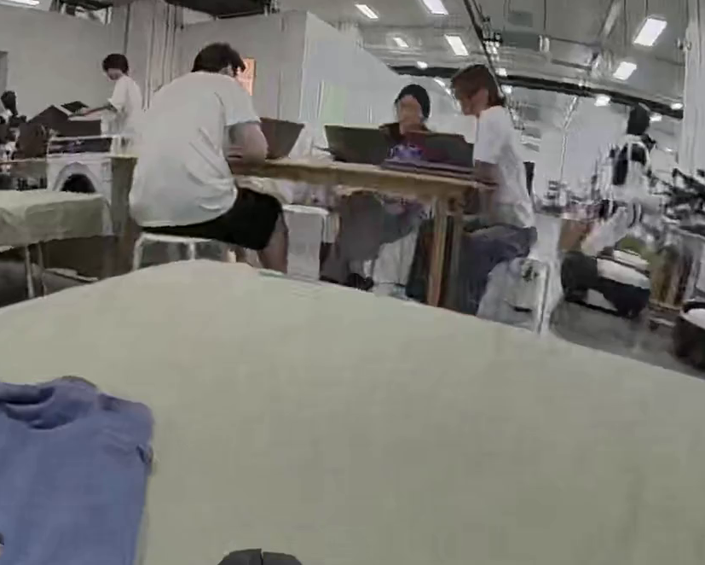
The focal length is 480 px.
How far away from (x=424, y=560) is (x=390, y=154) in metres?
1.87

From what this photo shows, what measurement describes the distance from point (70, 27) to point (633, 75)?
334.12 inches

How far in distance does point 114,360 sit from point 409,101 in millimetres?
2076

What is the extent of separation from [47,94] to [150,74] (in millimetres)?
1643

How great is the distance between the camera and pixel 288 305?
924 mm

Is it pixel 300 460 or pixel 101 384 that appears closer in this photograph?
pixel 300 460

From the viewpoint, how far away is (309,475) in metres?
0.41

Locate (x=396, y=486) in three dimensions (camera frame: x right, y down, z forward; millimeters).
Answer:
(45, 183, 414)

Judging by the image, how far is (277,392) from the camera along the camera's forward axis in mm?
565

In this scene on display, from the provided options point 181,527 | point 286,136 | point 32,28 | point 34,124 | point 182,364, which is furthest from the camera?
point 32,28

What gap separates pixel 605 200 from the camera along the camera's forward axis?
3.38 metres

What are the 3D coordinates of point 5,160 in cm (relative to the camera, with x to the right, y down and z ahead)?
(-226.3, -89.5, 262.6)

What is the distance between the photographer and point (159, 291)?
3.037 ft

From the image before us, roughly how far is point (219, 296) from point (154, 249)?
88.2 centimetres

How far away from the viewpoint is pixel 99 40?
6304 mm

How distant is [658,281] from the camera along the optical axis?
146.32 inches

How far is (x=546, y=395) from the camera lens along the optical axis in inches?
25.89

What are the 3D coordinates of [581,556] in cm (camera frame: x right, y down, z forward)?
(20.3, 21.9, 34.1)

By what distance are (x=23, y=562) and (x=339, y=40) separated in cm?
795.4

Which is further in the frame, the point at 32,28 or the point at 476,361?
the point at 32,28

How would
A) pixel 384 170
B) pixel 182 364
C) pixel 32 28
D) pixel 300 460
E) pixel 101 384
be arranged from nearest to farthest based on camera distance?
pixel 300 460 → pixel 101 384 → pixel 182 364 → pixel 384 170 → pixel 32 28

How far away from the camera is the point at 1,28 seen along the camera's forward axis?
4933mm

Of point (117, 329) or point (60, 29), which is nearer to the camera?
point (117, 329)
